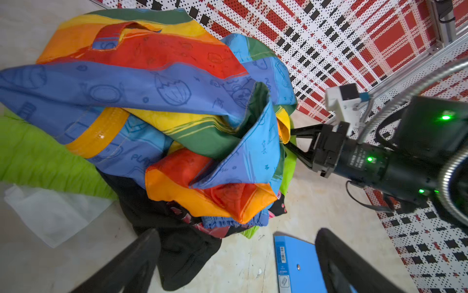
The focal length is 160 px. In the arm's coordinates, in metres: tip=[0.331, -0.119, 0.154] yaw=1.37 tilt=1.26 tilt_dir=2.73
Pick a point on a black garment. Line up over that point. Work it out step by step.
Black garment: at (182, 243)
Where the gripper would land: (170, 269)
Error right in the picture ≈ 0.006 m
Error up in the picture ≈ 0.022 m
Picture right, in the arm's axes = (cos(yaw), sin(yaw)) = (cos(1.37), sin(1.37)) = (0.199, 0.980)
Picture up, in the arm's axes = (-sin(yaw), cos(yaw)) = (-0.980, 0.199)
Move = error right · picture right + error up · picture up = 0.006 · (0.199, 0.980) + 0.022 · (-0.980, 0.199) = (-0.020, 0.010) m
Goal = tip + move = (0.331, -0.119) + (-0.020, 0.010) = (0.311, -0.109) m
Length of the move = √((-0.020)² + 0.010²) = 0.022 m
Lined up already (within 0.02 m)? 0.022 ≥ 0.02, so no
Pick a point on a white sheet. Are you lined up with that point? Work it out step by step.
White sheet: at (50, 215)
Where the gripper would land: (170, 269)
Error right in the picture ≈ -0.115 m
Error up in the picture ≈ 0.032 m
Picture right, in the arm's axes = (cos(yaw), sin(yaw)) = (cos(1.37), sin(1.37)) = (0.199, 0.980)
Picture up, in the arm's axes = (-sin(yaw), cos(yaw)) = (-0.980, 0.199)
Move = error right · picture right + error up · picture up = -0.115 · (0.199, 0.980) + 0.032 · (-0.980, 0.199) = (-0.054, -0.106) m
Goal = tip + move = (0.331, -0.119) + (-0.054, -0.106) = (0.277, -0.225) m
Length of the move = √((-0.054)² + (-0.106)²) = 0.119 m
Lined up (within 0.02 m)? 0.119 ≥ 0.02, so no
